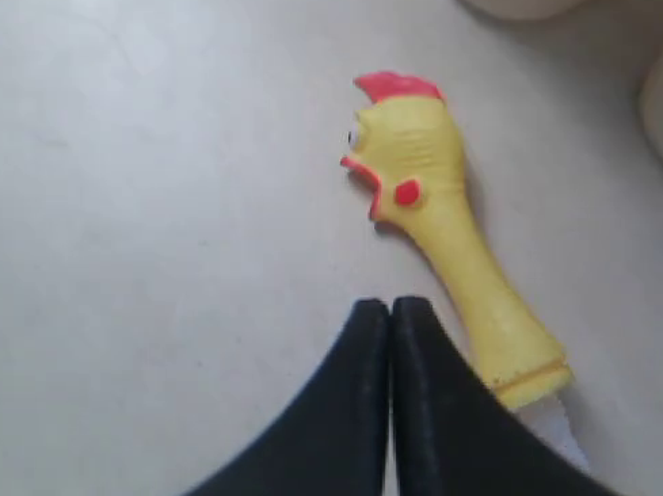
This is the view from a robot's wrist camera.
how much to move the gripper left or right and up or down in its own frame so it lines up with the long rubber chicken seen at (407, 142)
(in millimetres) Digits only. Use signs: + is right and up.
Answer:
10, -25
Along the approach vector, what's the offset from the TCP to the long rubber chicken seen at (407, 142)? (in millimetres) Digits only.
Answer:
190
